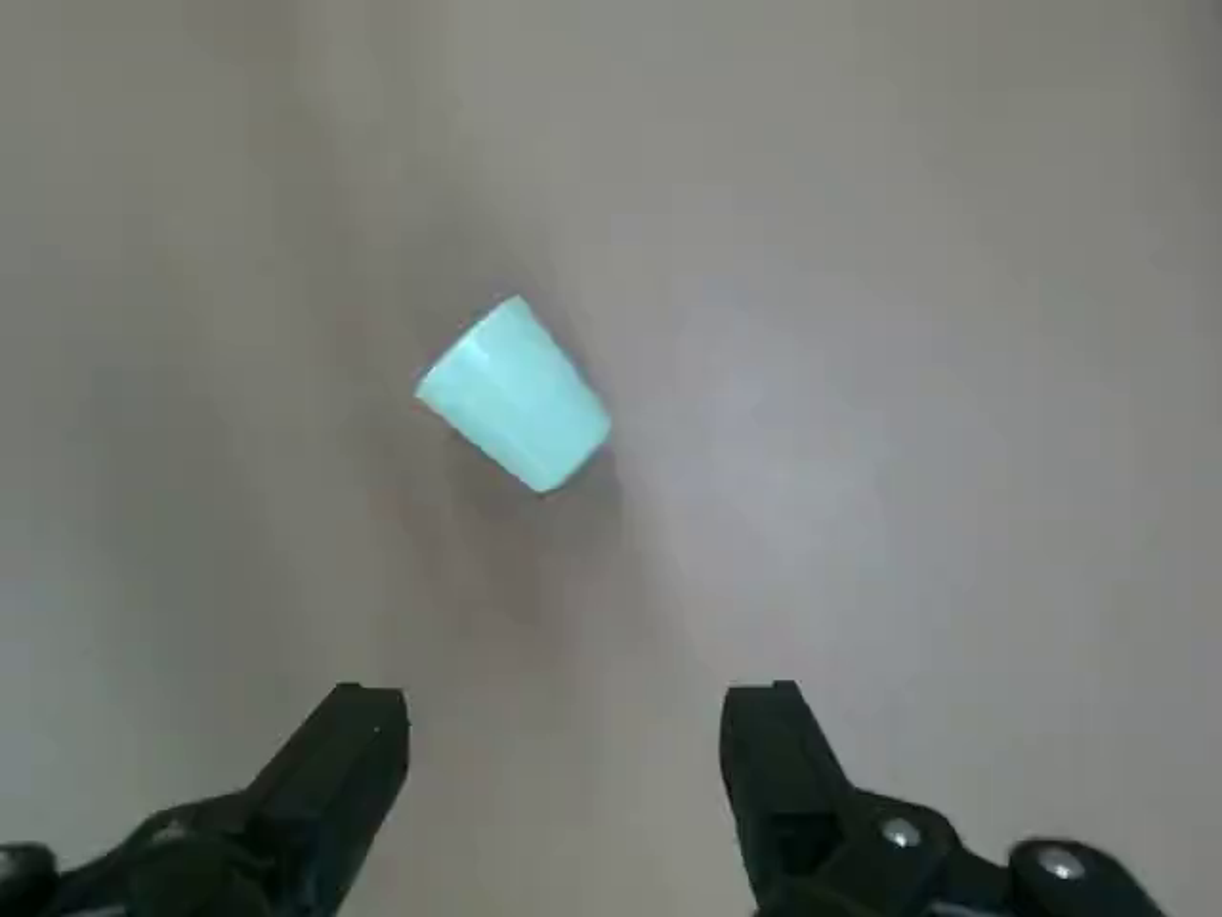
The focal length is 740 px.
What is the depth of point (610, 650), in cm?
42.3
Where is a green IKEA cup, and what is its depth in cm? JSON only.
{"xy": [503, 386], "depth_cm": 36.0}
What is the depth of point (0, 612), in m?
0.44
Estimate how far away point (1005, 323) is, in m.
0.41
